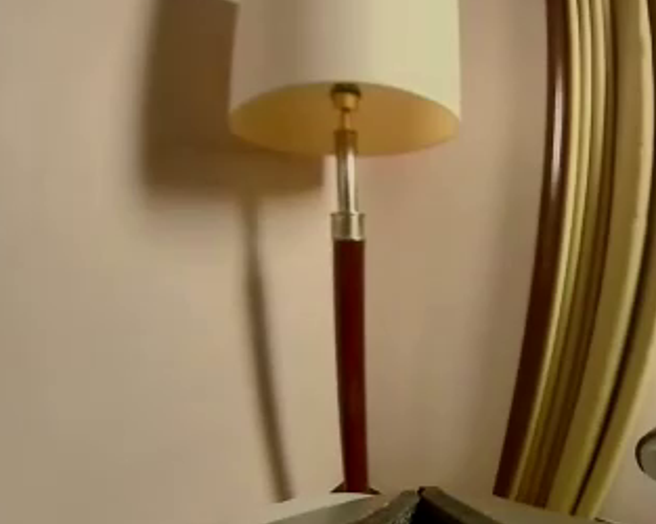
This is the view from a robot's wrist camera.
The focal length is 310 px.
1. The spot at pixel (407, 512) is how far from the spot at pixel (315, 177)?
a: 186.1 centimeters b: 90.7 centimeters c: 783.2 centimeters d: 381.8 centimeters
b
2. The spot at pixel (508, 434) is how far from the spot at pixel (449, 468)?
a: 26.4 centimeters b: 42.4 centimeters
a
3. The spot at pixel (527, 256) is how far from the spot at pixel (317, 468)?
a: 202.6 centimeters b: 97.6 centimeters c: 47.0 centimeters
b
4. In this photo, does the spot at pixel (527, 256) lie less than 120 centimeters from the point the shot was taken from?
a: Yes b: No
a
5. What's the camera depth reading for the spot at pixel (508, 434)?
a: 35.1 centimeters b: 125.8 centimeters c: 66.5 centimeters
c
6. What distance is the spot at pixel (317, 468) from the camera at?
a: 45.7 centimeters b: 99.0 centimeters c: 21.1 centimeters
b
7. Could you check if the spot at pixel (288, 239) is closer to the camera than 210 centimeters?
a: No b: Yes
b
